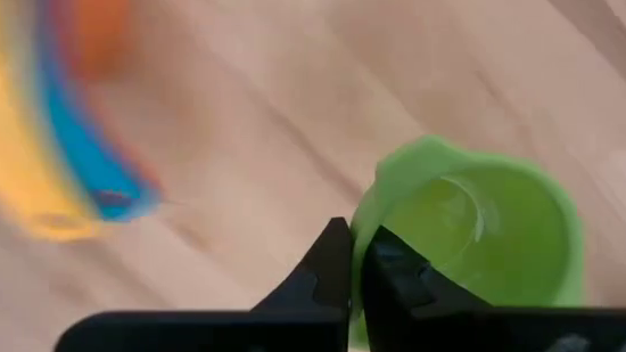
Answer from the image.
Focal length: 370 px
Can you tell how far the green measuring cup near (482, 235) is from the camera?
13.7 cm.
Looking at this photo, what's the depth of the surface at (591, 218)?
19.1 cm.
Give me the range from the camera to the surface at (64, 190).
14.8 cm.
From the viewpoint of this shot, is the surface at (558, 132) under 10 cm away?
No.
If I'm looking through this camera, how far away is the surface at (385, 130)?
18.6 cm.
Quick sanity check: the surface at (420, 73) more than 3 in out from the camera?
Yes.
